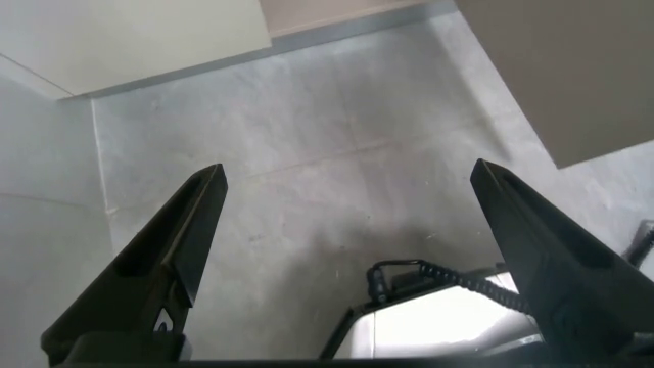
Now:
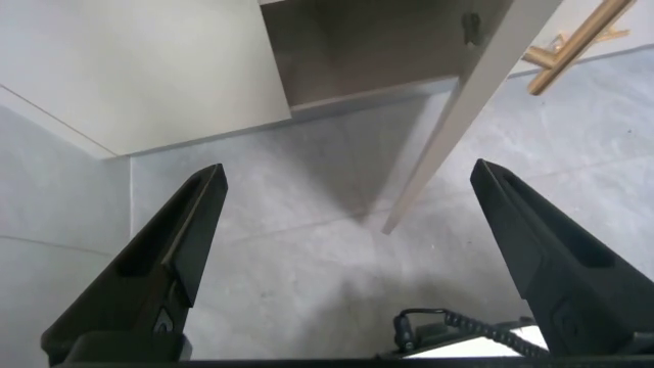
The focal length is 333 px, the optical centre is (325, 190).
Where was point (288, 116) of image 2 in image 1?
[268, 43]
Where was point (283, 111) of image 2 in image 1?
[262, 40]
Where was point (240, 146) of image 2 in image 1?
[216, 82]
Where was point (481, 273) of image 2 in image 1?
[475, 208]
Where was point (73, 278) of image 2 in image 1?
[40, 231]
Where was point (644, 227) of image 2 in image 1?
[637, 157]
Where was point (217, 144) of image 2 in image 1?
[189, 80]
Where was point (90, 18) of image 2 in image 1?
out of view
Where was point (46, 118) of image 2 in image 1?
out of view
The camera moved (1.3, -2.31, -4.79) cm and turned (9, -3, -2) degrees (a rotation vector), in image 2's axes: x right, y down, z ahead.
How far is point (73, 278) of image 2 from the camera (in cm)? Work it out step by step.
In image 1: (40, 231)
Lens distortion: too large to triangulate
Estimated depth ≈ 60.4 cm
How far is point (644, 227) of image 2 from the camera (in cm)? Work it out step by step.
In image 1: (637, 157)
Lens distortion: too large to triangulate
Estimated depth ≈ 76.6 cm
